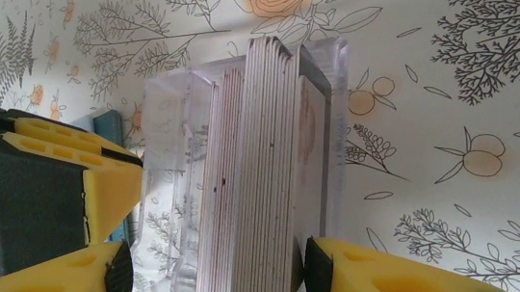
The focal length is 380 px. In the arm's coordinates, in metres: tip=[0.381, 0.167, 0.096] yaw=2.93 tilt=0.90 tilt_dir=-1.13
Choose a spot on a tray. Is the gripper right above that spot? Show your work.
Tray: at (166, 191)
Going straight down, the gripper lands at: (232, 254)
Gap right in the image ≈ -0.099 m
Gap up in the image ≈ 0.020 m
Image right, in the arm's axes = (cos(yaw), sin(yaw)) = (cos(2.93), sin(2.93)) = (-0.978, 0.210)
Image up, in the arm's axes = (-sin(yaw), cos(yaw)) = (-0.210, -0.978)
Move = gap right × image right + gap up × image up = -0.099 × (-0.978, 0.210) + 0.020 × (-0.210, -0.978) = (0.093, -0.040) m
Target = tip + move = (0.381, 0.167) + (0.093, -0.040) = (0.474, 0.127) m
Distance to move = √(0.093² + (-0.040)²) = 0.101 m
Lined up (within 0.02 m)? 0.101 ≥ 0.02, so no
